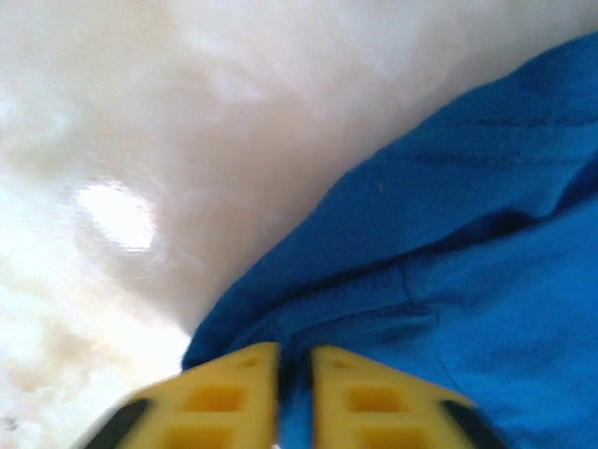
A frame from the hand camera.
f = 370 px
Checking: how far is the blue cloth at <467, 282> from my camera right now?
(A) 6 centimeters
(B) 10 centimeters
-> B
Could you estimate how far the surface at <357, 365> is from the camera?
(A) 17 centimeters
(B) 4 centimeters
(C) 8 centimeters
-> C
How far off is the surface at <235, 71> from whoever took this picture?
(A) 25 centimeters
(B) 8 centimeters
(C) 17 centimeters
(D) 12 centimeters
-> B
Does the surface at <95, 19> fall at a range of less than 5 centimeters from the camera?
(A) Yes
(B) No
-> B
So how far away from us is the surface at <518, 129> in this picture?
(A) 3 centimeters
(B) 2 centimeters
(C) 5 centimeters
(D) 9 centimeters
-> D
